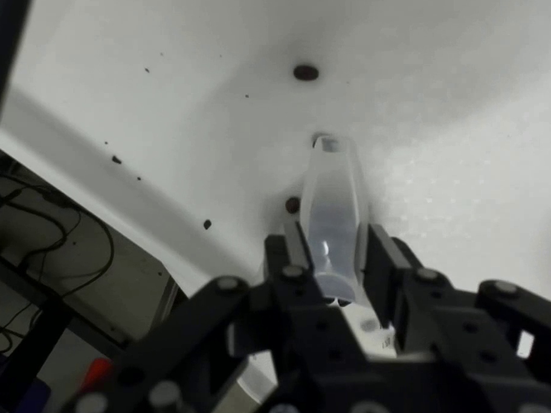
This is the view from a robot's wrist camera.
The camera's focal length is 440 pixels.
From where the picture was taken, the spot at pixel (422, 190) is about 24.6 centimetres away.
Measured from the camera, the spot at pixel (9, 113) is 23.0 centimetres away.
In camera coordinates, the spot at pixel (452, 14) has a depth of 19.8 centimetres.
